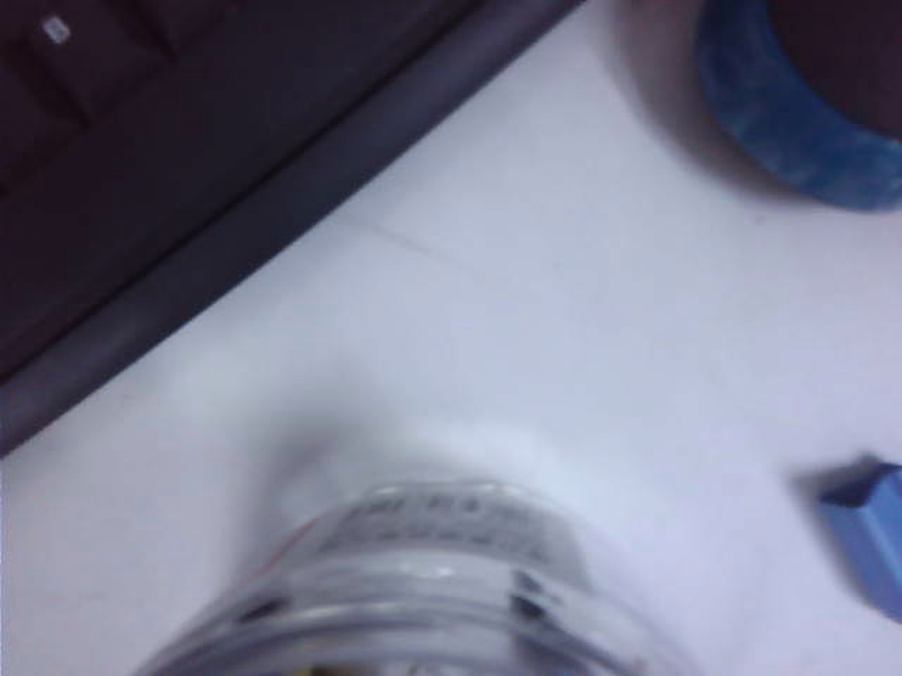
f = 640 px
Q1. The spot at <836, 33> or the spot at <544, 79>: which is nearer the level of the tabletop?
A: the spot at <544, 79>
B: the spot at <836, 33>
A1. A: the spot at <544, 79>

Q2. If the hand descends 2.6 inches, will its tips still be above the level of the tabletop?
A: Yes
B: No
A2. B: No

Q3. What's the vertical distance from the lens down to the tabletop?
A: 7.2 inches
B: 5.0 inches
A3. B: 5.0 inches

